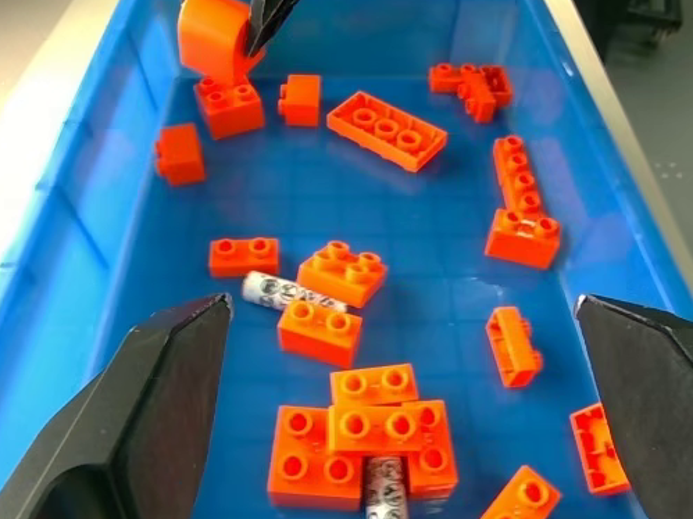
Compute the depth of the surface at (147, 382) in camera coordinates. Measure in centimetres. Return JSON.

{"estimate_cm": 6.7}

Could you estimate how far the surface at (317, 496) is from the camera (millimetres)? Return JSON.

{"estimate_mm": 175}

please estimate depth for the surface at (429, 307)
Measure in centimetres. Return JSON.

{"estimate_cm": 24.2}

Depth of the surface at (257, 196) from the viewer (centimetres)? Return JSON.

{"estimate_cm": 28.2}

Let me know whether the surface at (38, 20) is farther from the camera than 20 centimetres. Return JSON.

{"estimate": true}

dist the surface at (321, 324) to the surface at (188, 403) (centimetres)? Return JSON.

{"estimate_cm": 14.0}

